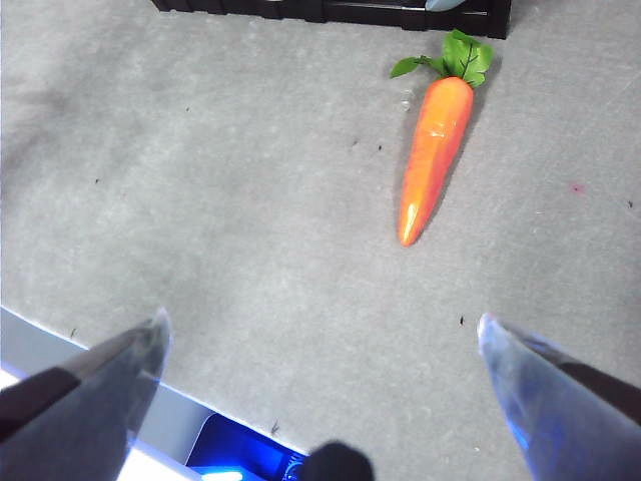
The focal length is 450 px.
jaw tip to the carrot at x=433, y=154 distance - 24.6 centimeters.
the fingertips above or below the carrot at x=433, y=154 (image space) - Below.
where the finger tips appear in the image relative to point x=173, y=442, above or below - Above.
